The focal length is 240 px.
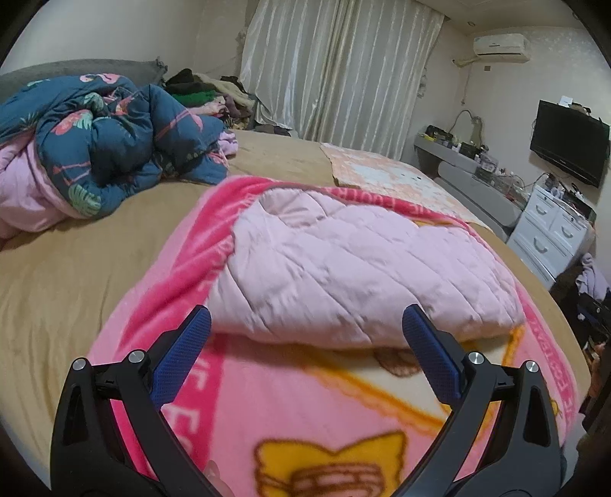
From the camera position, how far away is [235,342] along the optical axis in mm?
270

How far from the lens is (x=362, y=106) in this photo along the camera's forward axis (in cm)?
237.5

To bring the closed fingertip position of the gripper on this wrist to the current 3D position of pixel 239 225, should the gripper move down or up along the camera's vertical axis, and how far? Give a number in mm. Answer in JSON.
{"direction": "up", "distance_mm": 59}

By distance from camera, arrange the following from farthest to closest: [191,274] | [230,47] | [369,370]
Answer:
[230,47]
[191,274]
[369,370]

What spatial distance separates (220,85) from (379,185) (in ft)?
6.125

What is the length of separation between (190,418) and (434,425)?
0.286 meters

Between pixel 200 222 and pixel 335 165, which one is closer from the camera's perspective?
pixel 200 222

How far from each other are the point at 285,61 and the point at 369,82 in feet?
3.252

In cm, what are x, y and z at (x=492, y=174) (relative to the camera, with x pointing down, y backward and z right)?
(-66.0, -165.8, 179.8)

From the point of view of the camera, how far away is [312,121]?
243.7 centimetres

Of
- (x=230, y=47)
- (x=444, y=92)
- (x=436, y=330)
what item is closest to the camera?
(x=436, y=330)

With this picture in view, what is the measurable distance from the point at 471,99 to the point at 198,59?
3321mm

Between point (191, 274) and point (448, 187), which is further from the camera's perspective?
point (448, 187)

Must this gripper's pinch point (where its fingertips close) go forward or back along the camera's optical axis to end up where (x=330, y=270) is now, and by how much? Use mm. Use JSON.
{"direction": "forward", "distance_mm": 136}

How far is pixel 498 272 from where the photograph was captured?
35.9cm

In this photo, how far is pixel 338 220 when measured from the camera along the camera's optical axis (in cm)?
38.1

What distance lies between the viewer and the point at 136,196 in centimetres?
55.9

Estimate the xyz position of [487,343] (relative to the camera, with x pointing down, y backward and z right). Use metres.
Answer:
(0.192, -0.318, 0.350)

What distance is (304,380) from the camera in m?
0.245

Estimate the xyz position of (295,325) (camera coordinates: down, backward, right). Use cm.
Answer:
(8.6, -23.7, -1.0)

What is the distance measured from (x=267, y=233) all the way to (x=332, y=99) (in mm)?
2593

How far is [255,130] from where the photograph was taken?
2277mm

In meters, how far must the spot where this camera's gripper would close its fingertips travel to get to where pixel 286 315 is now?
0.115

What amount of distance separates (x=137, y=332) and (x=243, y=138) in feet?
4.464

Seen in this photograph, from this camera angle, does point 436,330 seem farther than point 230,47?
No

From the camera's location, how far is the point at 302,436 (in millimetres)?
183

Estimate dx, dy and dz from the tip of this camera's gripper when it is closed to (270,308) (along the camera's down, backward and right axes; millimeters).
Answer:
(33, -107, -35)
